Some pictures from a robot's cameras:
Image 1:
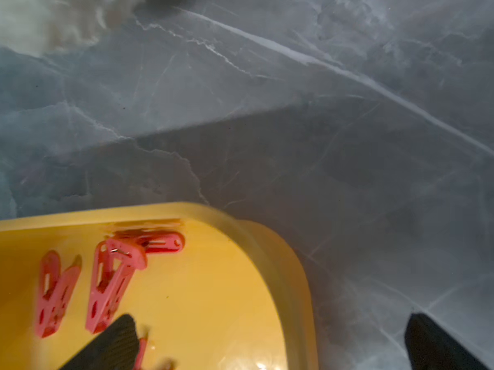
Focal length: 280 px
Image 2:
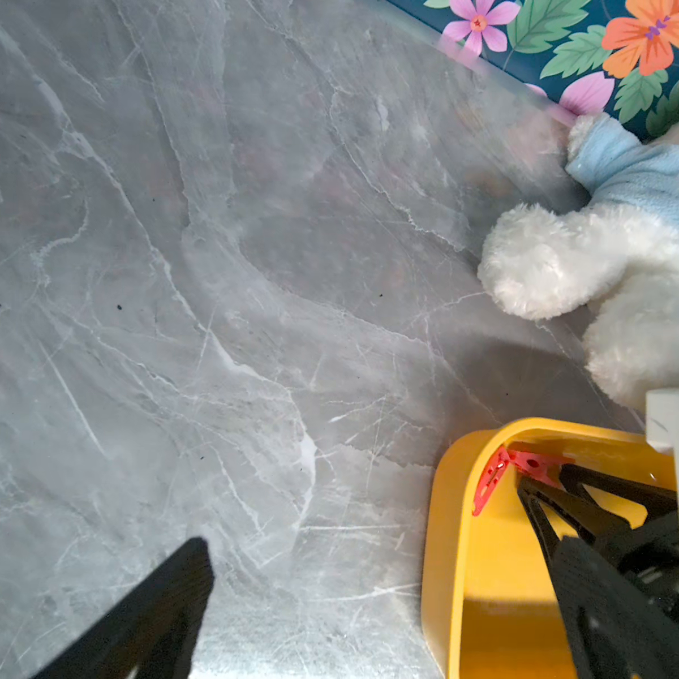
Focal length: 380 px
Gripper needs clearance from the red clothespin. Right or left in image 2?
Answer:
left
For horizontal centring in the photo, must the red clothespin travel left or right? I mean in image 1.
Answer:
right
